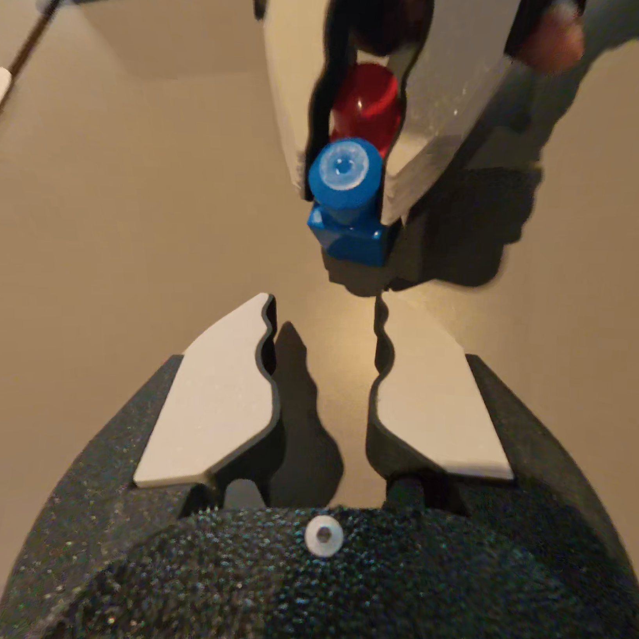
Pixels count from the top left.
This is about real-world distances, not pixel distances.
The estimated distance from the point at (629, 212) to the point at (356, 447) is 160mm.
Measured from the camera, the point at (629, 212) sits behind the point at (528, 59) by 39mm.
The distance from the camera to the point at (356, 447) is 136mm.
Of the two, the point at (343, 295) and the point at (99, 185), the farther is the point at (99, 185).
